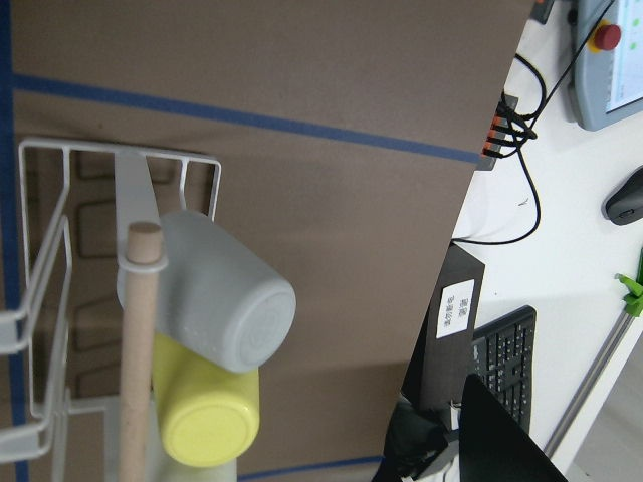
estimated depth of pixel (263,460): 532 mm.
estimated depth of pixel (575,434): 1040 mm.
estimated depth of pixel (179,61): 324 mm.
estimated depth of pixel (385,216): 453 mm.
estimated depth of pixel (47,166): 319 mm.
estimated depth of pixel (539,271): 749 mm.
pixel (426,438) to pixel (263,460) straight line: 316 mm.
